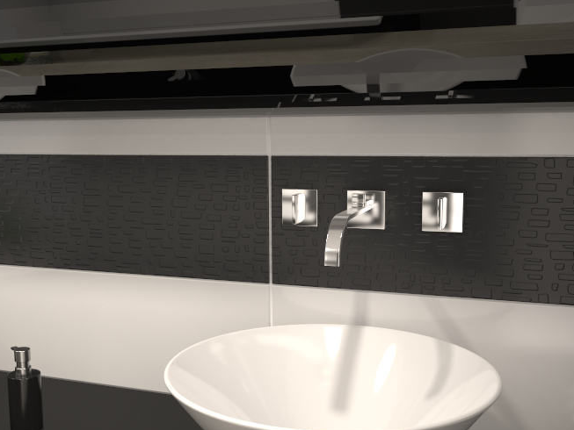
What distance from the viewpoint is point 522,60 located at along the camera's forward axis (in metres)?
1.27

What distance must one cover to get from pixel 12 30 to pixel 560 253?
1.14 m

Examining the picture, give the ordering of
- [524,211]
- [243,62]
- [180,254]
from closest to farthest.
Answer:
1. [243,62]
2. [524,211]
3. [180,254]

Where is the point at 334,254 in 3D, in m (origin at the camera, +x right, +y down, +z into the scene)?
(0.08, 0.07, 1.36)

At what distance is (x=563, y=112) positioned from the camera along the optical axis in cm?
146

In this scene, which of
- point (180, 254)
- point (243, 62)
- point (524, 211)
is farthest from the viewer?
point (180, 254)

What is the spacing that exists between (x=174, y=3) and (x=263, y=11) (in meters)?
0.17

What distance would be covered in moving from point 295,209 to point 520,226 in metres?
0.43

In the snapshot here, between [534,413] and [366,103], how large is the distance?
27.0 inches

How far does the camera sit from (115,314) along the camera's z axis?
1.82 meters

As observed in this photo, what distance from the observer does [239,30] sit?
1.38 meters

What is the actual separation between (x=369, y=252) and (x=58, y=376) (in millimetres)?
857

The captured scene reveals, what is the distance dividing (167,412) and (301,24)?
0.88 metres

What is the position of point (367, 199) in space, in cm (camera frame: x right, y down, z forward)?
(16, -3, 158)

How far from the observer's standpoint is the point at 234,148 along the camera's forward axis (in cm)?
167

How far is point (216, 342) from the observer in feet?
4.91

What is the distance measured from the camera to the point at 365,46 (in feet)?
4.35

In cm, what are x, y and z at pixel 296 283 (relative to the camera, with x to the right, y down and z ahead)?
(2, 15, 166)

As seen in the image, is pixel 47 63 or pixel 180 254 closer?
pixel 47 63

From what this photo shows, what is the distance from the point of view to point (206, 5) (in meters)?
1.38

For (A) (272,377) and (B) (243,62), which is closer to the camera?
(B) (243,62)

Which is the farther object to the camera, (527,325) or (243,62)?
(527,325)

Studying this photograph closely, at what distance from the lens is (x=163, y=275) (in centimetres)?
176
